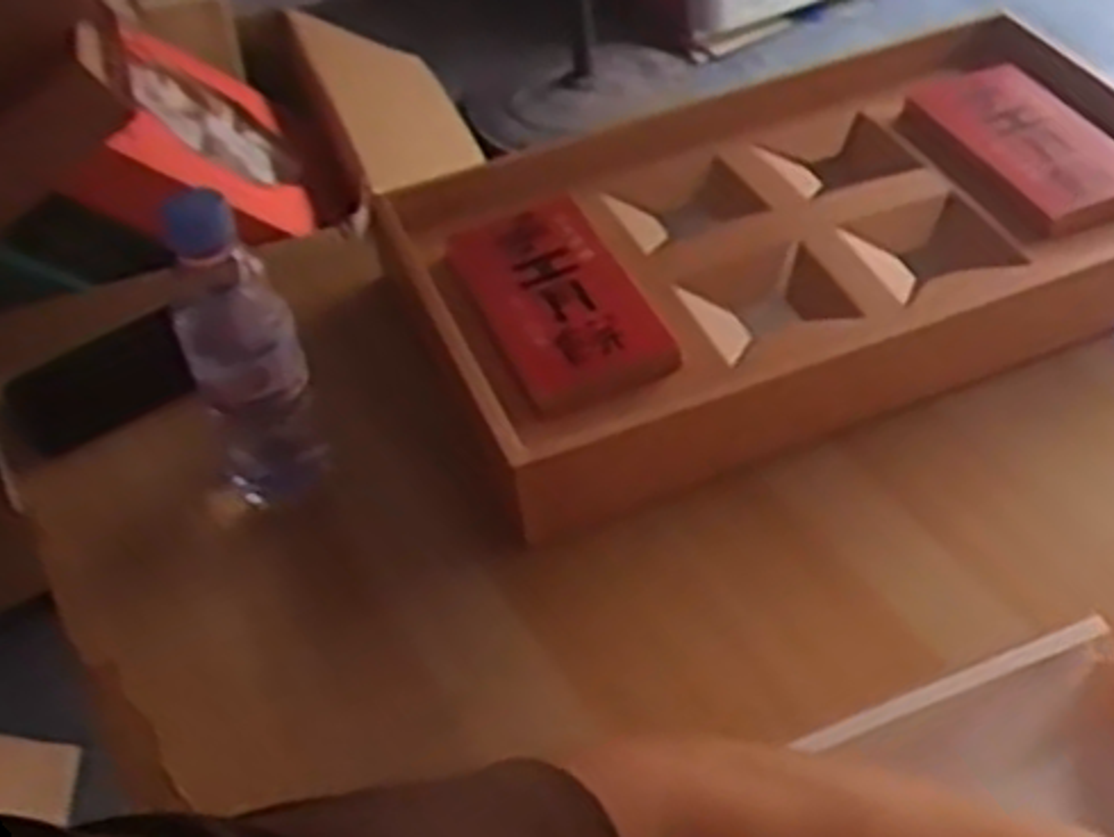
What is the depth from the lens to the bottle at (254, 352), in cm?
71.6
